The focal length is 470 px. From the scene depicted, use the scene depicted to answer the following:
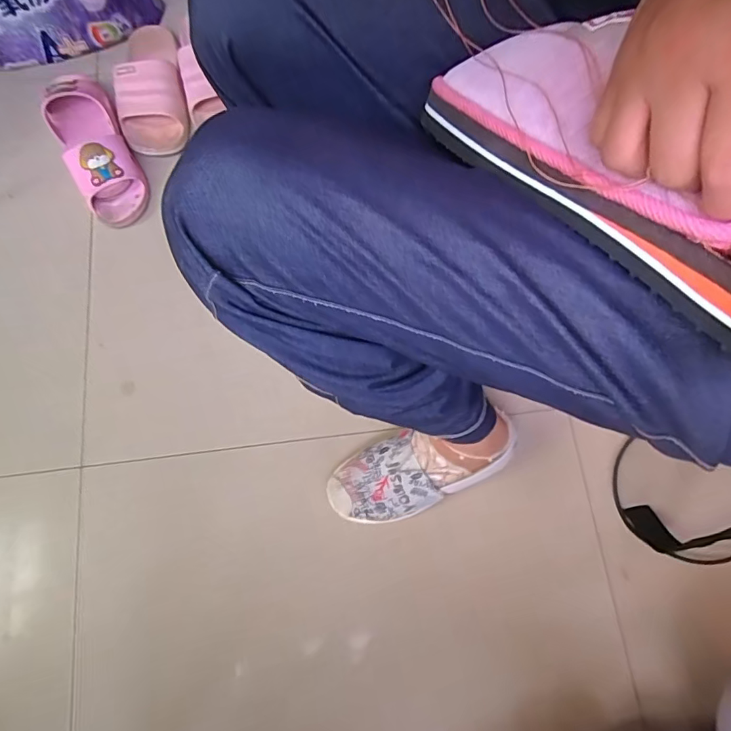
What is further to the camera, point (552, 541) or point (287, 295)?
point (552, 541)

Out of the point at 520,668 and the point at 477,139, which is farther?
the point at 520,668

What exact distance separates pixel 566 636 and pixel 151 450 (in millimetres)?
545

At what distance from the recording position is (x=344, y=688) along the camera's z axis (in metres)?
0.535

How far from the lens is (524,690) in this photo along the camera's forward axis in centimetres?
53.4

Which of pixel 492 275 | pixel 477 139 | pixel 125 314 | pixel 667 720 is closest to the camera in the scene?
pixel 492 275

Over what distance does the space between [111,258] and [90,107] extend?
8.57 inches

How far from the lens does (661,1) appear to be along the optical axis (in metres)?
0.179

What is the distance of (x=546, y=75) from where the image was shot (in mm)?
240

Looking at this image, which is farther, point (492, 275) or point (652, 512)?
point (652, 512)

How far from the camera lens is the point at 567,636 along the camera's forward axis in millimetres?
554

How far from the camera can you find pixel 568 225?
0.239 metres

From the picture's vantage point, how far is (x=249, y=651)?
54.0 centimetres

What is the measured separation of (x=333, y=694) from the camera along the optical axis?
0.533 m

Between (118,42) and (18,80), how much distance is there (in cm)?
17.5

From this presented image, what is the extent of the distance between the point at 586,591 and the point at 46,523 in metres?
0.654

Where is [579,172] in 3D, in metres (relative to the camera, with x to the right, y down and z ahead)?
(0.103, -0.093, 0.227)

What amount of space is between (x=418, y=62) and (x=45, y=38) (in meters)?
0.750

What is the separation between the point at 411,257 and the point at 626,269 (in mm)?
106

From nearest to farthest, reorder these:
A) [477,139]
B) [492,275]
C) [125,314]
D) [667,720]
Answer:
[492,275], [477,139], [667,720], [125,314]

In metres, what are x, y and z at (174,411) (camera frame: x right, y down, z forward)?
(-0.244, 0.059, 0.601)

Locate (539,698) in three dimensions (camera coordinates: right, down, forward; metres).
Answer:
(0.195, 0.374, 0.528)

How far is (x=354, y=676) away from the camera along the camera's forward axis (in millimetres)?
542
